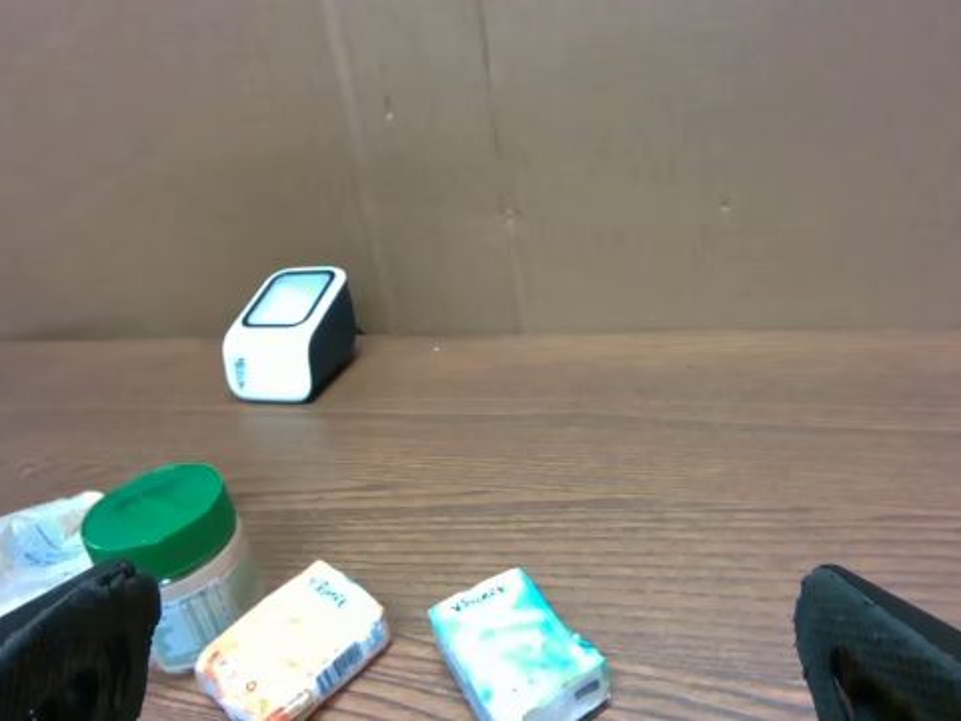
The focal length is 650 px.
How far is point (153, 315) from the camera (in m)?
0.80
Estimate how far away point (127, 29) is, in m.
0.64
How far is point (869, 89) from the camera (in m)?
0.49
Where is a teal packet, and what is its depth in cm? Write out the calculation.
Position in the image: (531, 673)
Endpoints: (462, 687), (566, 628)
Apparent span = sqrt((566 - 462)**2 + (687 - 628)**2) = 120 px
Real span ~ 5.1 cm
Distance from the camera = focal length * real span / apparent span = 650 * 5.1 / 120 = 27.6 cm
